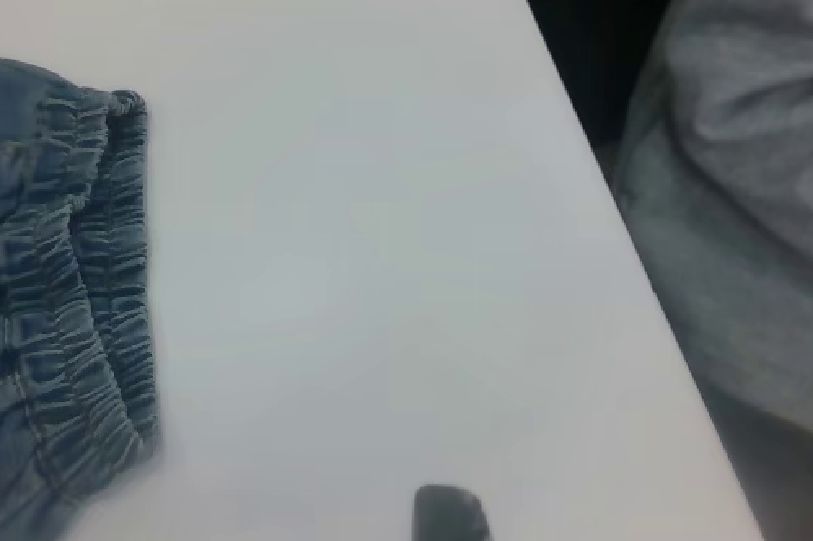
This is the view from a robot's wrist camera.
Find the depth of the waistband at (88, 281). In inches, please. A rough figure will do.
approx. 19 inches
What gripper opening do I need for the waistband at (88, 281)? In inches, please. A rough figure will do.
approx. 3 inches
